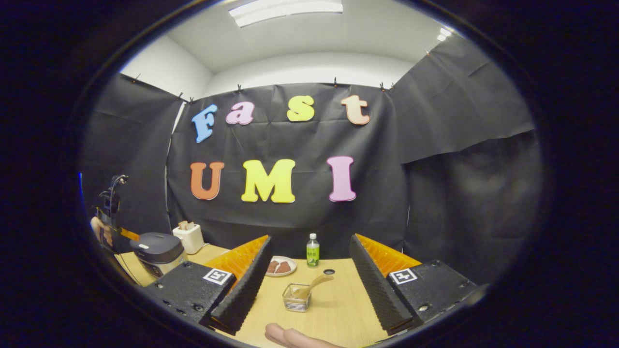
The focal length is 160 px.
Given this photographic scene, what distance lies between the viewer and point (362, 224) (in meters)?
0.86

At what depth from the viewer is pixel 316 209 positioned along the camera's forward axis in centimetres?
87.3

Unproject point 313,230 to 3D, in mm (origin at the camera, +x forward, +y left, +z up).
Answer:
(867, -33, -359)

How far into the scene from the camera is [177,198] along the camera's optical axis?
0.84m

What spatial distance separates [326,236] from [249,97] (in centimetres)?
124.5

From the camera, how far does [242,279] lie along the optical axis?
0.07 m

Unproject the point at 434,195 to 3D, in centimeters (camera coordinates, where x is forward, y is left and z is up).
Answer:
(60.2, -66.8, -11.1)

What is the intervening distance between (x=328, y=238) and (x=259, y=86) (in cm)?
137.3

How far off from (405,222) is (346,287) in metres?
0.62

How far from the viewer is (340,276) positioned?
531mm

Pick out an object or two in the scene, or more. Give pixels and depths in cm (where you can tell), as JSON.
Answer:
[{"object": "cooker", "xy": [157, 249]}, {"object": "spoon", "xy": [315, 282], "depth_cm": 32.8}, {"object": "holder", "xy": [296, 297]}]

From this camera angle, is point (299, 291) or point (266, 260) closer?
point (266, 260)

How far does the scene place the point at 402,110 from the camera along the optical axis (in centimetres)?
81.7

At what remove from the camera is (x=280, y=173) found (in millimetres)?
933

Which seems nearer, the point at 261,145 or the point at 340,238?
the point at 340,238

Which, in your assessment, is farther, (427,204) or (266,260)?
(427,204)

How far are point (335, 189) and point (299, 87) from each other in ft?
2.94

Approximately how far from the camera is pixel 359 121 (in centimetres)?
92.9
